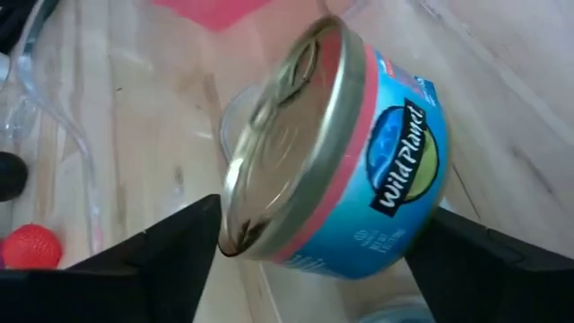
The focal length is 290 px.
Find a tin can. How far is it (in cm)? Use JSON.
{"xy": [337, 170], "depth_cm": 6.7}
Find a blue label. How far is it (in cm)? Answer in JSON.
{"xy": [365, 234], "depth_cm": 7.5}
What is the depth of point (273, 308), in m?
0.151
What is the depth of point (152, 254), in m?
0.063
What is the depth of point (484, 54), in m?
0.129
